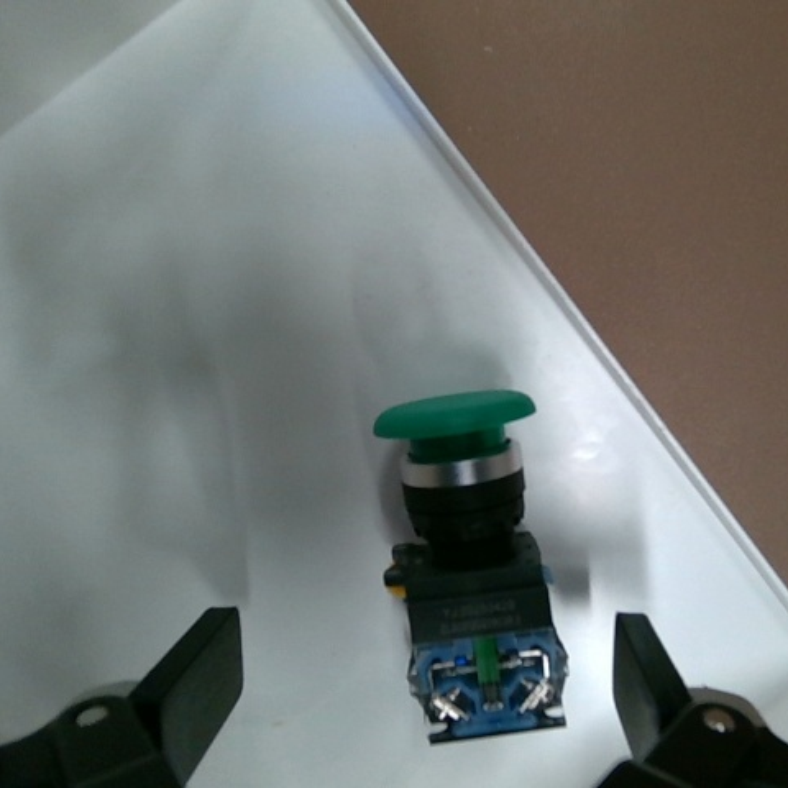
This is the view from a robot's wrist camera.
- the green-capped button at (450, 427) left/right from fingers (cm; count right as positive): 0.5
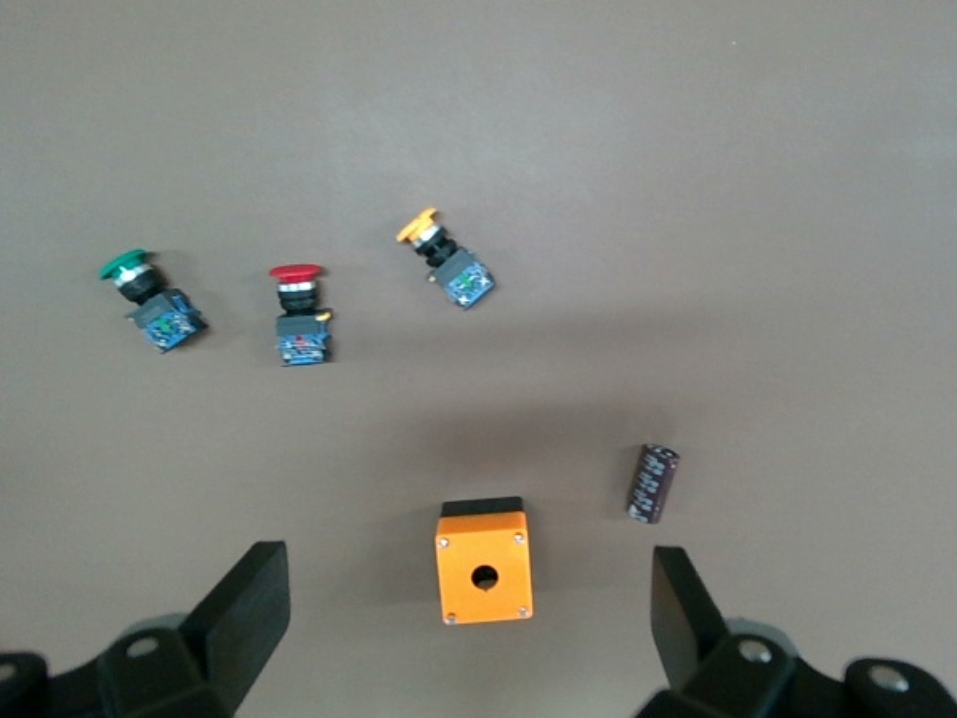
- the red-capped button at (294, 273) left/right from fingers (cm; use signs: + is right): -15.8
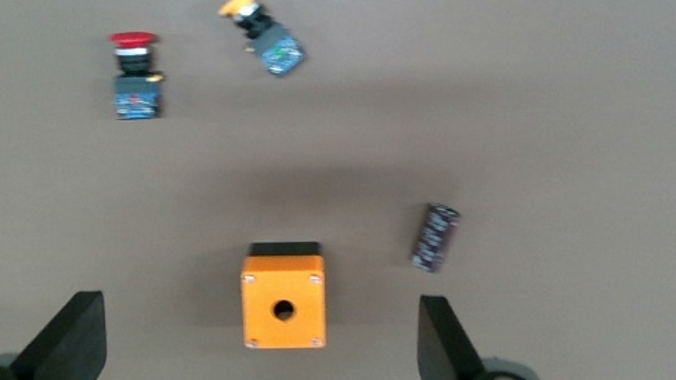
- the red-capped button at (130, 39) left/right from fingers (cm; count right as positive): -13.9
